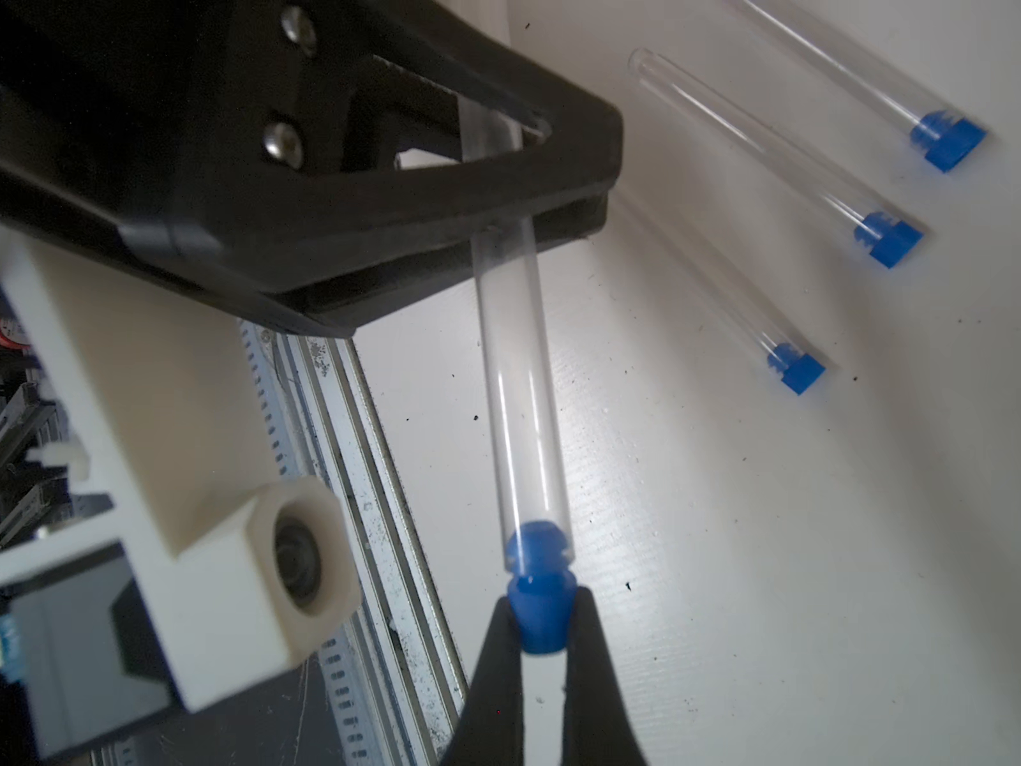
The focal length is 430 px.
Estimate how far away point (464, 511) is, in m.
0.275
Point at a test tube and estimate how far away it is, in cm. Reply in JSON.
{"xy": [838, 195], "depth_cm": 18.9}
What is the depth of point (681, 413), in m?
0.218
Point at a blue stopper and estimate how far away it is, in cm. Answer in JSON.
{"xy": [544, 588], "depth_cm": 8.5}
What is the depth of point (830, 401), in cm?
19.1
